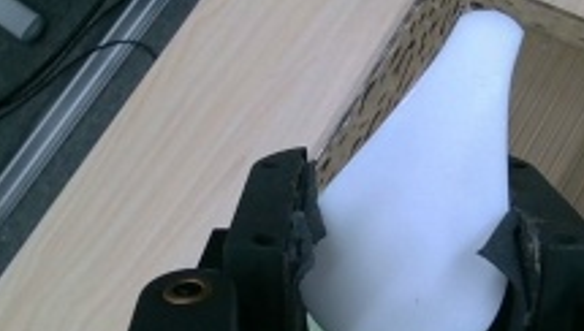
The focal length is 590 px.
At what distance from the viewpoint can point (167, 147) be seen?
46.2 centimetres

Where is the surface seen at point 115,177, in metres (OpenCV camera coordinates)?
(-0.136, 0.010, 0.468)

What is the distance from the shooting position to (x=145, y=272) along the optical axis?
437 mm

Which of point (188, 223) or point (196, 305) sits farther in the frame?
point (188, 223)

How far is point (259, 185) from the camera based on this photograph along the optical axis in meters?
0.095

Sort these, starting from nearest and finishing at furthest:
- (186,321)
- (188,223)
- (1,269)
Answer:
(186,321) < (188,223) < (1,269)

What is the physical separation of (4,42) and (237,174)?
1.203 meters

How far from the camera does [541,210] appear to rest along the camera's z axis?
3.39 inches

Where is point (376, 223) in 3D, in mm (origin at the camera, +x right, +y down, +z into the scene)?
(14, 10, 99)

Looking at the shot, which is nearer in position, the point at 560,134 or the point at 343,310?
the point at 343,310

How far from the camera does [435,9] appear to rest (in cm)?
37.4

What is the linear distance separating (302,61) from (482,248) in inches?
14.47

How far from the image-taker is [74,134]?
129.1 cm

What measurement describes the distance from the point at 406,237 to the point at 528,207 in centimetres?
2.0

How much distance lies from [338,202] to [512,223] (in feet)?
0.099

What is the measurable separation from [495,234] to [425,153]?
0.060 ft

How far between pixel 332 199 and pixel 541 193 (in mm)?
36

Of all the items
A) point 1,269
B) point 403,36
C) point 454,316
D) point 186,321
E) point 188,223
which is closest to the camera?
point 186,321

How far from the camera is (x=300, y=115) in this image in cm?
43.4

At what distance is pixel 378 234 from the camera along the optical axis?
0.321 feet

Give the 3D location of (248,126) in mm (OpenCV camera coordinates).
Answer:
(-31, -29, 445)

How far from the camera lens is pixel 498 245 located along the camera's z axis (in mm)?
89

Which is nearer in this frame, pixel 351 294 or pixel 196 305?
pixel 196 305
